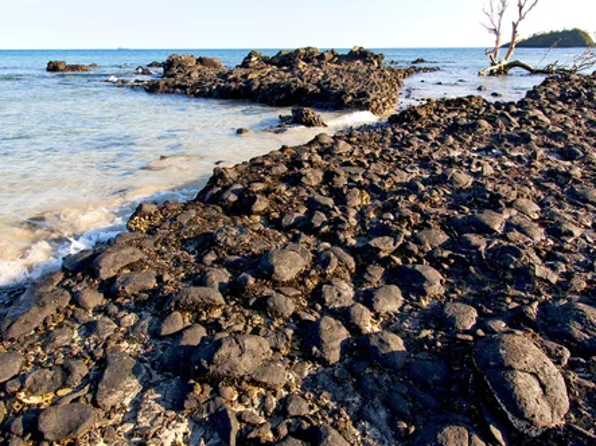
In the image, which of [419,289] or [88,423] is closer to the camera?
[88,423]

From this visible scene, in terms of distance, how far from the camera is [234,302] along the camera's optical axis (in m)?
3.36

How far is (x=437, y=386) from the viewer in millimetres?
2617

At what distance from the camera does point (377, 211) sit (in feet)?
16.8

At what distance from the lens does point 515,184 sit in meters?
6.16

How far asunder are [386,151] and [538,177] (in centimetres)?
251

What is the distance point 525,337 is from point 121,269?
11.1 feet

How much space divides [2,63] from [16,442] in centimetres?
6865

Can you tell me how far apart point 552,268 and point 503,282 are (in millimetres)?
608

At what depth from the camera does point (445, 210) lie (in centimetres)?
524

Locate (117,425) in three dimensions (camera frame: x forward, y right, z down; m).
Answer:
(2.31, -1.07, 1.20)

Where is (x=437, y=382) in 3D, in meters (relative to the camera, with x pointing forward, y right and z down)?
(2.64, 0.90, 1.03)

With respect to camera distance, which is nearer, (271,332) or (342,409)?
(342,409)

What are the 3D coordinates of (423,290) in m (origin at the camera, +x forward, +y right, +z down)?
(3.61, 1.09, 0.60)

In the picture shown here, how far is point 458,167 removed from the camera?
22.8ft

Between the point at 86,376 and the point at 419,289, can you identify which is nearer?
the point at 86,376

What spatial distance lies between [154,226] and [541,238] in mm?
4393

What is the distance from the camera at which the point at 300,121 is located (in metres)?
13.1

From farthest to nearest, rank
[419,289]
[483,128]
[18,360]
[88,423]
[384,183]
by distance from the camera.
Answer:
1. [483,128]
2. [384,183]
3. [419,289]
4. [18,360]
5. [88,423]

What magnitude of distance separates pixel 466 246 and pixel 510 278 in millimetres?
557

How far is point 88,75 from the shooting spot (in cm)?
3684

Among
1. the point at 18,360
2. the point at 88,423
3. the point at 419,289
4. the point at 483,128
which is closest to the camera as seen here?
the point at 88,423

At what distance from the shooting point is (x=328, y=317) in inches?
125
